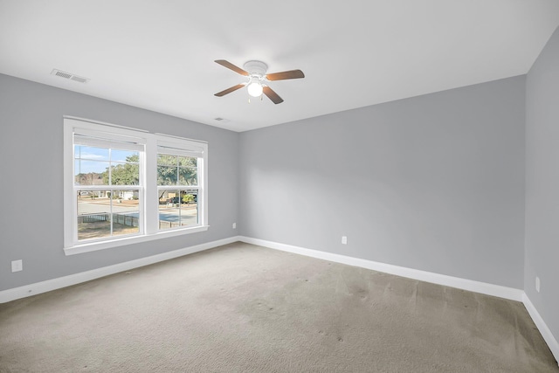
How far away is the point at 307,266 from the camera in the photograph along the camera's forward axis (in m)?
3.93

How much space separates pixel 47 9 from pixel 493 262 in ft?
15.9

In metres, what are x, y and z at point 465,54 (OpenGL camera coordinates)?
(1.77, 1.25, -2.32)

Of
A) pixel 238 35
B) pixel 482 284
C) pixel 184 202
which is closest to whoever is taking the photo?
pixel 238 35

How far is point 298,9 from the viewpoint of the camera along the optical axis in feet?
5.66

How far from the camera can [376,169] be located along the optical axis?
3770 mm

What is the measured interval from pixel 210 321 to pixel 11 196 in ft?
8.78

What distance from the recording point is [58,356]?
1876mm

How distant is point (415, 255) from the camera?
343 cm

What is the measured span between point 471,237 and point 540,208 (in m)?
0.87

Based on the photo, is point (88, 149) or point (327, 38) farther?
point (88, 149)

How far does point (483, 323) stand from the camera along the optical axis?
233 centimetres

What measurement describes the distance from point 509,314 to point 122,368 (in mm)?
3532

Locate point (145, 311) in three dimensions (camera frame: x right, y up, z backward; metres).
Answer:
(-1.40, -1.30, -2.55)

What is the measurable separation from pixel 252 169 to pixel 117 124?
2567mm

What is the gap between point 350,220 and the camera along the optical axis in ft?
13.2

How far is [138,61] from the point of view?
2.45 m

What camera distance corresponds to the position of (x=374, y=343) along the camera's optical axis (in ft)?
6.74

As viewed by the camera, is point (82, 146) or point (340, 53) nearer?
point (340, 53)

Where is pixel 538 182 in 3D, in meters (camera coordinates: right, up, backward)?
(2.49, 0.04, -2.35)

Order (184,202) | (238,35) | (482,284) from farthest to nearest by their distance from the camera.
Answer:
(184,202) > (482,284) > (238,35)

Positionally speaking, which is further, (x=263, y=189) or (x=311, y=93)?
(x=263, y=189)

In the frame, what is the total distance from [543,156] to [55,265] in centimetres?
544
